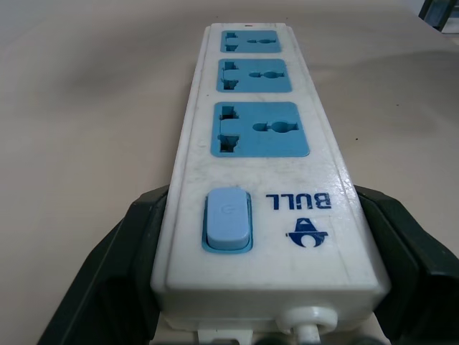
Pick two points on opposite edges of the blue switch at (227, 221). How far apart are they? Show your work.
Actual size ≈ 1.8 cm
Edge pixels: (227, 187), (227, 253)
Size in the image = 253 - 187 = 66 px
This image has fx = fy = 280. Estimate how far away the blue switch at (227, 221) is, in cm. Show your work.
Distance = focal length * actual size / size in the image = 280 * 1.8 / 66 = 7.6 cm
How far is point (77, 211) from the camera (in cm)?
11.6
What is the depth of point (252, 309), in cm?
6.8
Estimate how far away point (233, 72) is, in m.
0.136
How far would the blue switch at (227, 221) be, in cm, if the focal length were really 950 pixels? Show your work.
Distance = focal length * actual size / size in the image = 950 * 1.8 / 66 = 25.9 cm
